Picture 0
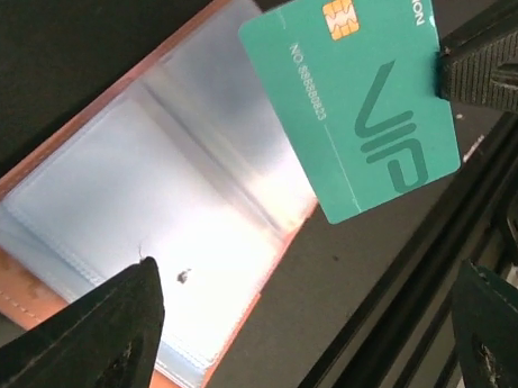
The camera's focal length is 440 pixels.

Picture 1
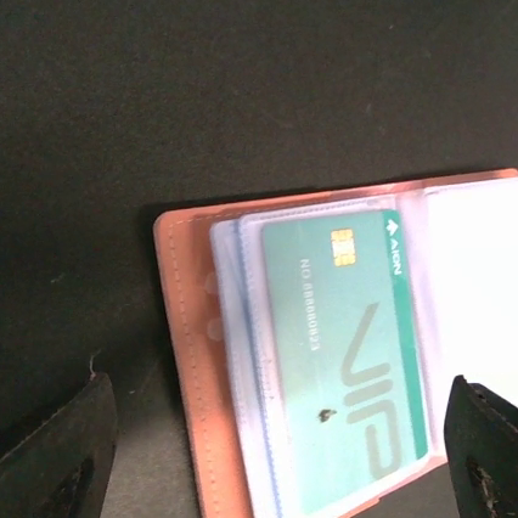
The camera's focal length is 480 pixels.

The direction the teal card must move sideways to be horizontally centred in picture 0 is left.
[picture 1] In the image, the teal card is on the right.
